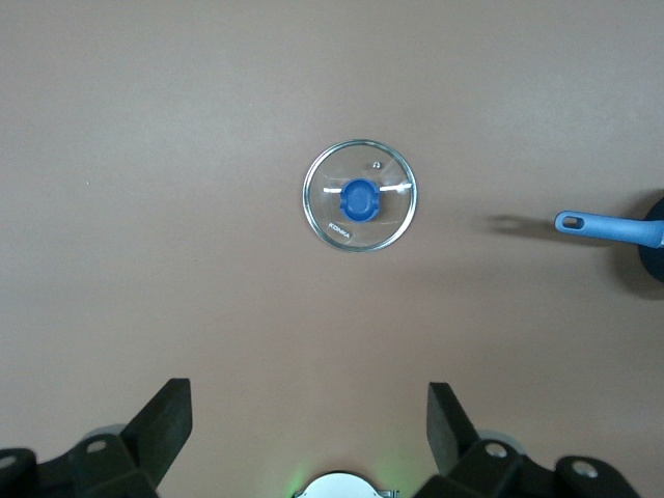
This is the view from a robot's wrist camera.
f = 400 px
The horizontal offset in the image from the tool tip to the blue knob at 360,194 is four centimetres right.
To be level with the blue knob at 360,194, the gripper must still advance forty-one centimetres.
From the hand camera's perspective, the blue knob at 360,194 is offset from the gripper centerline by eleven centimetres up.
